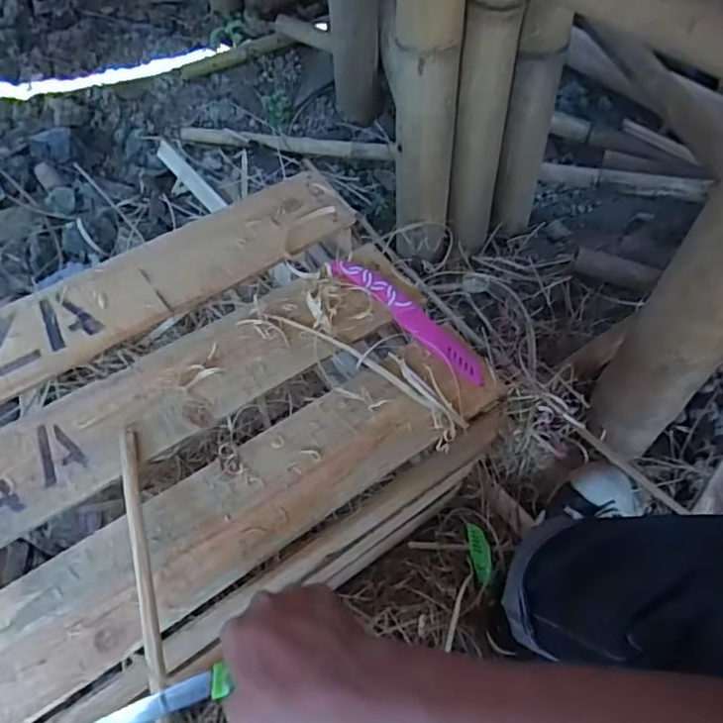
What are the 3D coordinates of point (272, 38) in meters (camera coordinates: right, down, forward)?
(-0.203, -0.741, 1.399)

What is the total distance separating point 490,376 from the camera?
560 millimetres

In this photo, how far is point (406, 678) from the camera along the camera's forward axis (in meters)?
0.351

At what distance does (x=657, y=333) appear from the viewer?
64.2cm

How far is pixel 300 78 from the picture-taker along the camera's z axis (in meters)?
1.373

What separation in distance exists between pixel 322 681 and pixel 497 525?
0.480 metres

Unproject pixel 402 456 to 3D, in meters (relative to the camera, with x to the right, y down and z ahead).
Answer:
(0.035, 0.082, 0.526)

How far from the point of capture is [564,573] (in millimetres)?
595

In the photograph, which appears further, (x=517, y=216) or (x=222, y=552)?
(x=517, y=216)

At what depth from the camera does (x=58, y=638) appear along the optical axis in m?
0.437

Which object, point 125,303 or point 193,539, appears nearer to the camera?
point 193,539

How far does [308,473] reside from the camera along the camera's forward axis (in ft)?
1.669

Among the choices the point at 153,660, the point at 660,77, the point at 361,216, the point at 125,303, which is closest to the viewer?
the point at 153,660

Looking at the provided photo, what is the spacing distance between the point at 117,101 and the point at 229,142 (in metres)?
0.297

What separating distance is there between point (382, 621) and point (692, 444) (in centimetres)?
51.6

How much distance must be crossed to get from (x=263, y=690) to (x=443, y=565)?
1.501ft

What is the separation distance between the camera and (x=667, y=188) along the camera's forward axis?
1.031 meters

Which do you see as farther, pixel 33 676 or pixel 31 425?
pixel 31 425

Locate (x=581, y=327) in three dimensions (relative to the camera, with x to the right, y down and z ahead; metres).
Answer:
(0.364, -0.056, 1.008)

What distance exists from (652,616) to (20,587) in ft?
1.472

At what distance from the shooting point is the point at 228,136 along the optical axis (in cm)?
127.7

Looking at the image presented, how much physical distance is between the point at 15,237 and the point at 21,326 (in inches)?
28.27

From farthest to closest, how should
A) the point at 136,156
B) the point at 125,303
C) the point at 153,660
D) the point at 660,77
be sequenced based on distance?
the point at 136,156, the point at 660,77, the point at 125,303, the point at 153,660
